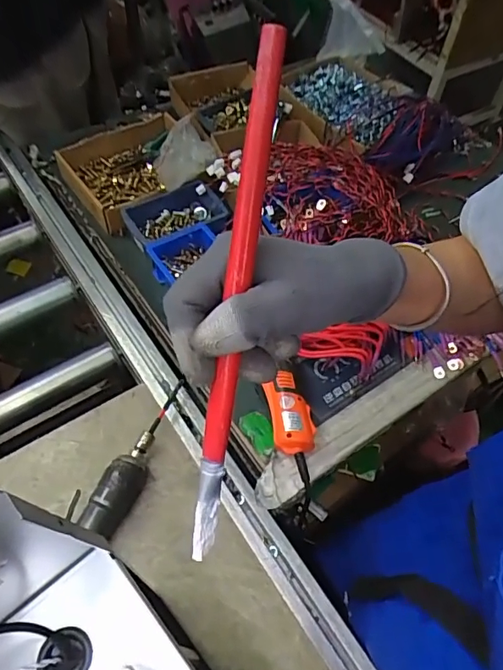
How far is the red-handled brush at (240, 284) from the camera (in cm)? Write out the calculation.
Opposite edges: (274, 23), (196, 562)
Real size across the line of sight ≈ 28.2 cm
Apparent size = √((274 − 196)² + (562 − 23)²) = 545 px
Focal length ≈ 490 px
Distance = focal length × real size ÷ apparent size = 490 × 28.2 ÷ 545 = 25.4 cm
